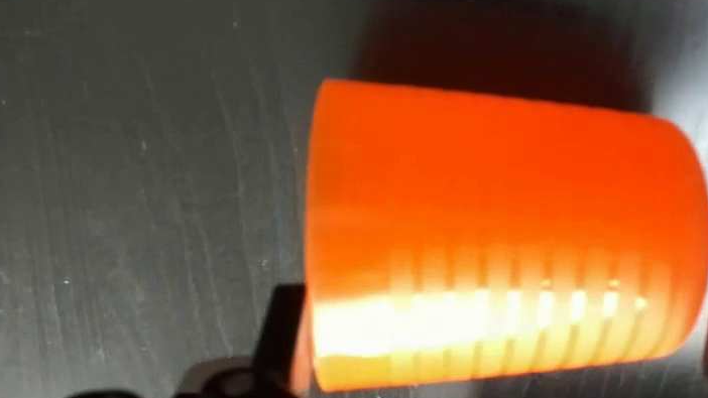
### Range to point (433, 359)? Use millimeters. Tell me briefly.
Maybe 145 mm.

### How far back from the lens is point (44, 105)? Use millimeters. Tell me briefly.
Roughly 234 mm from the viewpoint.

### Guess how far the orange cup at (508, 217) is from the lens. Use millimeters. Tell me briefly.
Around 143 mm.

### What's the depth of point (637, 193) in this frame? Use millimeters. Answer in a sentence.
The camera is 150 mm from point (637, 193).

### Please determine how far apart the dark tabletop at (49, 174) and the orange cup at (508, 217) are. Use millimeters. Answer in a sentence.
It comes to 167 mm.

